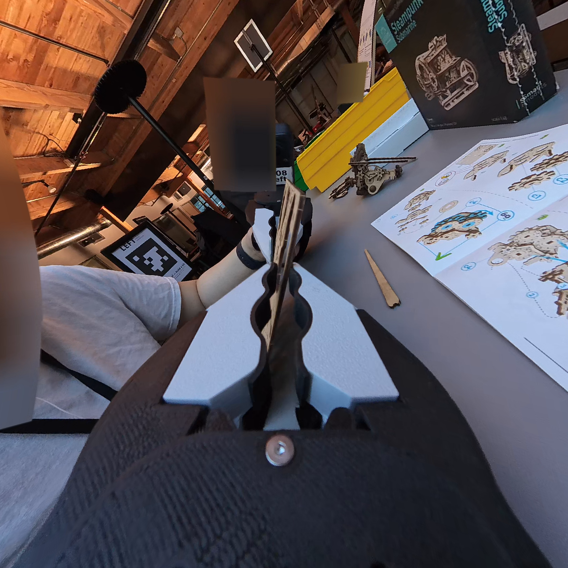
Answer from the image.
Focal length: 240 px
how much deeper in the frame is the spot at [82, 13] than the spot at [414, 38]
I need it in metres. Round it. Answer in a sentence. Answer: The offset in depth of the spot at [82, 13] relative to the spot at [414, 38] is 2.43 m.
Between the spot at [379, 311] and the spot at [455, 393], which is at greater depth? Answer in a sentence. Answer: In terms of distance to the camera, between the spot at [379, 311] and the spot at [455, 393] the larger belongs to the spot at [379, 311].
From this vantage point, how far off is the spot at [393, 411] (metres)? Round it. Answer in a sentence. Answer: Relative to the camera, the spot at [393, 411] sits at a depth of 0.06 m.
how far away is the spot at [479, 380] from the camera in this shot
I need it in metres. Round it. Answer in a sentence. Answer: The spot at [479, 380] has a depth from the camera of 0.11 m.
